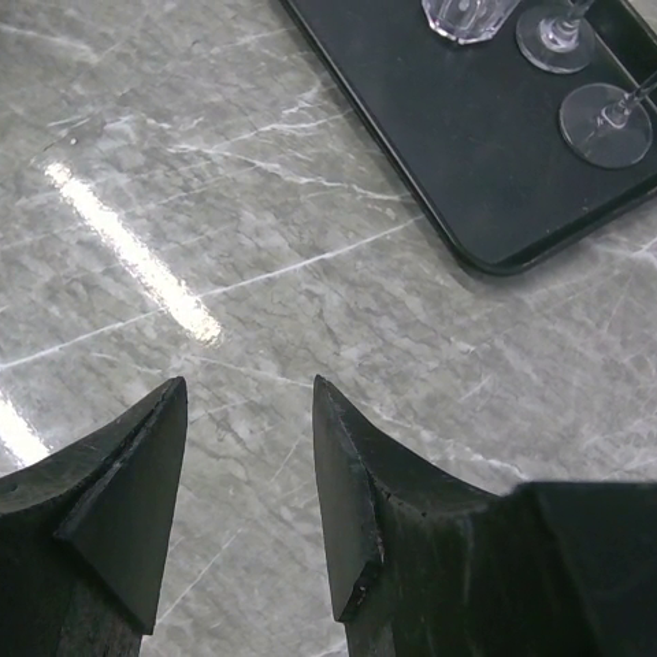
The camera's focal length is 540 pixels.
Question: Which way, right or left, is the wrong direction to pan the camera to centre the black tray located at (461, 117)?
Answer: left

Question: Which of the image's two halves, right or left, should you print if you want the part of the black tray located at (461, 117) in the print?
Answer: right

